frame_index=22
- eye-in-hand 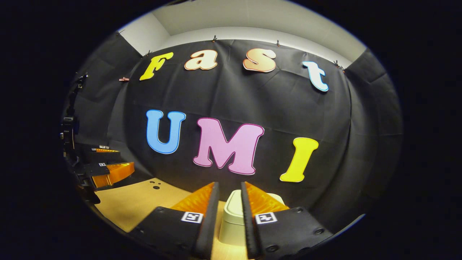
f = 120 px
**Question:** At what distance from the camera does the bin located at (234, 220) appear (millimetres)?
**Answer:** Approximately 242 mm.

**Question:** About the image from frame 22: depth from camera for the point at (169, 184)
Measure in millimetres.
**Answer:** Approximately 786 mm.

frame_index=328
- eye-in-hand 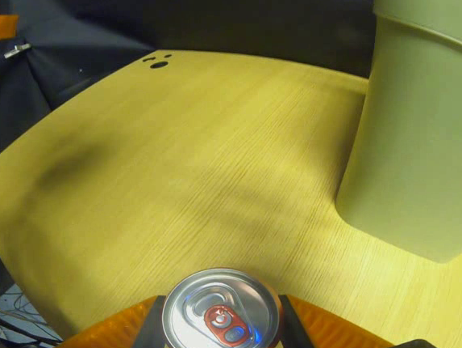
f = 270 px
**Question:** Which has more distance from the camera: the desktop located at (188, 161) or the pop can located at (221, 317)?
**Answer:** The desktop.

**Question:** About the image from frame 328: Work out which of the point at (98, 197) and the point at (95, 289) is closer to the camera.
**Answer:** The point at (95, 289).

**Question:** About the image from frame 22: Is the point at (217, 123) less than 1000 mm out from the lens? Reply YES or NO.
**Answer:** YES.

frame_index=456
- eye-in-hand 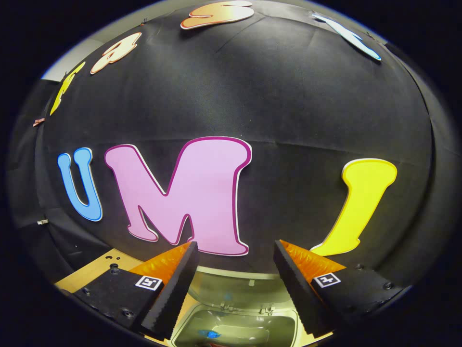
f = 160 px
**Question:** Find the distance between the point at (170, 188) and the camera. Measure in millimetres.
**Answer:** Approximately 293 mm.

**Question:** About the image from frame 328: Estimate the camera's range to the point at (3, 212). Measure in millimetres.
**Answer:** Approximately 328 mm.

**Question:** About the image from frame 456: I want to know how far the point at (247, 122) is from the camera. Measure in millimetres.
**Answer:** Approximately 241 mm.

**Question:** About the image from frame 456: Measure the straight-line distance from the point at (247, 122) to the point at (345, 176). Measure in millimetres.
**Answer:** Approximately 209 mm.

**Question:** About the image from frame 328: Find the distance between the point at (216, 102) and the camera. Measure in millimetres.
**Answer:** Approximately 482 mm.

